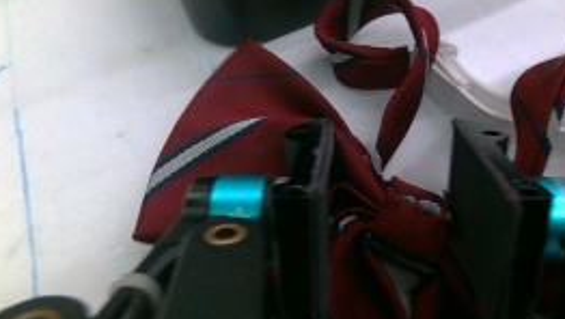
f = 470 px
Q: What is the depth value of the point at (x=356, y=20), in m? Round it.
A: ~0.12 m
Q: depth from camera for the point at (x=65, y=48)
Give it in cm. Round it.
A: ~15 cm
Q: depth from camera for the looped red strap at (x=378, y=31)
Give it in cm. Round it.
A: ~14 cm
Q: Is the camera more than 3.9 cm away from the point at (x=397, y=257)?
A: yes
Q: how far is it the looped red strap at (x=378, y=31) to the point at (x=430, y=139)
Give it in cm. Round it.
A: ~4 cm
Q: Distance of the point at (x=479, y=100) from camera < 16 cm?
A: yes
